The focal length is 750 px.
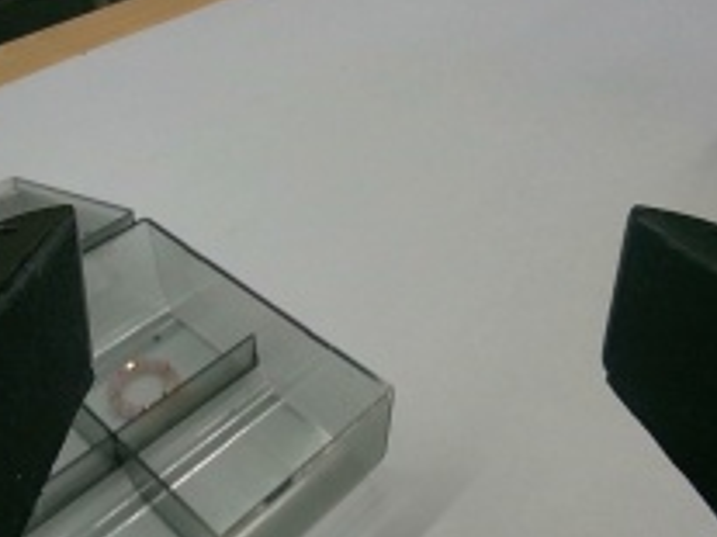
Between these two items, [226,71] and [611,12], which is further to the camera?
[611,12]

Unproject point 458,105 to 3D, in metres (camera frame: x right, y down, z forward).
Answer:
(0.057, -0.094, 0.443)

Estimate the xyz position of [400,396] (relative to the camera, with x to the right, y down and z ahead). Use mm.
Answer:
(15, 47, 277)

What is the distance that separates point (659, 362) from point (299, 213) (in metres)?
0.273

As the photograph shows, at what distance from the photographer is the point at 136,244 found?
11.07 inches

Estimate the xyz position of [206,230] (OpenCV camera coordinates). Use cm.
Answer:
(-7.2, -1.8, 35.0)

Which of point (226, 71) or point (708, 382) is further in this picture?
point (226, 71)

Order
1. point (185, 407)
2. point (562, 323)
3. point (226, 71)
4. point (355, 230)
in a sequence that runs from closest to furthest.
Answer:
point (185, 407), point (562, 323), point (355, 230), point (226, 71)

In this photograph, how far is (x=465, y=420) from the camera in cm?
27.0

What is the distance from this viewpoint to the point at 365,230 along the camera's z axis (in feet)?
1.155

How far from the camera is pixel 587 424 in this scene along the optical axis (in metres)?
0.271

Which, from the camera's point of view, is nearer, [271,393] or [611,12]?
[271,393]

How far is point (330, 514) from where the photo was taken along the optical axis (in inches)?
9.46

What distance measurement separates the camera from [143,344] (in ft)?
0.951

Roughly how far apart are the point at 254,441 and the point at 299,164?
0.177 meters

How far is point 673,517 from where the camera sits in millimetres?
244

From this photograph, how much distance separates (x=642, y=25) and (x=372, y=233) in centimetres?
29.7

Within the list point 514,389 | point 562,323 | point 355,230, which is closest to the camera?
point 514,389

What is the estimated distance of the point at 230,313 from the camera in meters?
0.267

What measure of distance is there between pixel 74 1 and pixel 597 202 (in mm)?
2241

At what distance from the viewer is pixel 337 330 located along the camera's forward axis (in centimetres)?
30.2

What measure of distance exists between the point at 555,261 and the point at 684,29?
0.899 ft

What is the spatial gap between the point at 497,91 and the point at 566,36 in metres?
0.094
